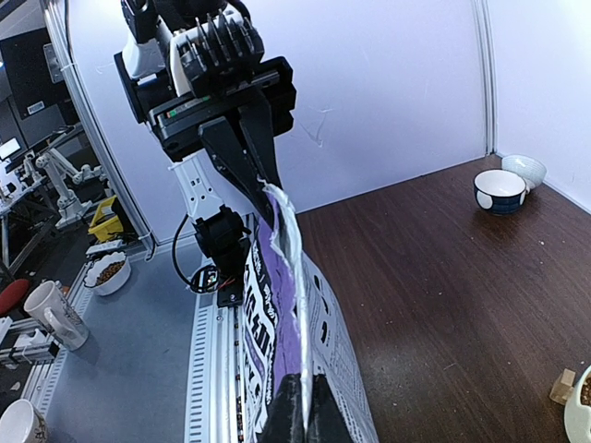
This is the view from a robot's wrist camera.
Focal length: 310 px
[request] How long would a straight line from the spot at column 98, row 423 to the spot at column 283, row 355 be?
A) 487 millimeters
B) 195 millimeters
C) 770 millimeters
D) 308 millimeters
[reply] A)
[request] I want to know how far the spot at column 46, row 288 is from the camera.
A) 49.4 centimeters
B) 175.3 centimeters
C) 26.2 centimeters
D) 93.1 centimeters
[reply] A)
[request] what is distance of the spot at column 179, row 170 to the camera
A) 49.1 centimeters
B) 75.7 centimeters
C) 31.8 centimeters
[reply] A)
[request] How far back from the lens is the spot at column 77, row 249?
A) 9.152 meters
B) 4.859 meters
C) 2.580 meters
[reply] C)
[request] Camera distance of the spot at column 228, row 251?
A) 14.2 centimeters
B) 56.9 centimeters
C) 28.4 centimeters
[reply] B)
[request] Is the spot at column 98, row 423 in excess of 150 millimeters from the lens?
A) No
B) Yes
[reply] B)
